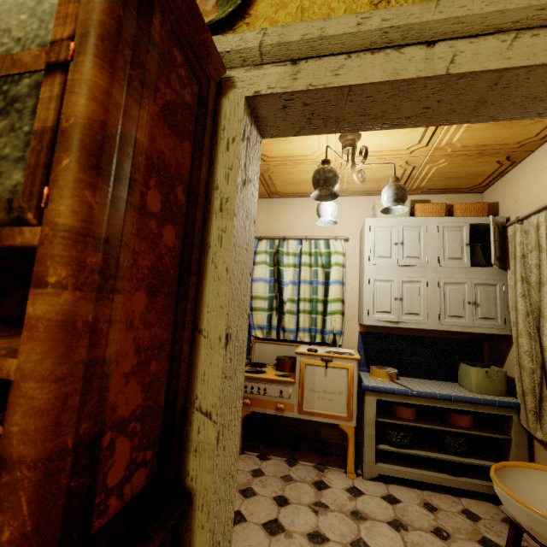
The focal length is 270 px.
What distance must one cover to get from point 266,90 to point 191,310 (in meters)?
0.72

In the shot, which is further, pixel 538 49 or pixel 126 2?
pixel 538 49

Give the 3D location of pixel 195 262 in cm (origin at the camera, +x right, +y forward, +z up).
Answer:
(-23, 79, 3)

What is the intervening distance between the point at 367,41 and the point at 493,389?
9.55 feet

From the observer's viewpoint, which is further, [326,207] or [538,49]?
[326,207]

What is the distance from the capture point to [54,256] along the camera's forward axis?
1.36 feet

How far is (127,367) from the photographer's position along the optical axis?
1.77 ft

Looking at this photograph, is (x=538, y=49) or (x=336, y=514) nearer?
(x=538, y=49)

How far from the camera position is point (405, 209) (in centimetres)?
216

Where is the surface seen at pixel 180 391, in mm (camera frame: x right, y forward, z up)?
(-249, 735, -316)

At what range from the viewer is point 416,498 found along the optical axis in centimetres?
222

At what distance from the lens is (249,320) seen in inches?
135

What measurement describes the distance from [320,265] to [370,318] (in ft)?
2.98

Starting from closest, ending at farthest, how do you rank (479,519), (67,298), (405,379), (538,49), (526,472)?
1. (67,298)
2. (538,49)
3. (526,472)
4. (479,519)
5. (405,379)

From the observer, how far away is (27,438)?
0.38 metres

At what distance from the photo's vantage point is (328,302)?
3.21 meters

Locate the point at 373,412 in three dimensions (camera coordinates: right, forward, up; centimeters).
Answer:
(91, 249, -126)

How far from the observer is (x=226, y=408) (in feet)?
2.69

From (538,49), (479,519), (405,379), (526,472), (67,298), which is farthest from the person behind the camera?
(405,379)

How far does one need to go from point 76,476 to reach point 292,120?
1093 mm

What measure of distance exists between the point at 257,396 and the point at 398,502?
55.4 inches

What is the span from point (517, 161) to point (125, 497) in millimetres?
3504

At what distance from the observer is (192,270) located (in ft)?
2.54
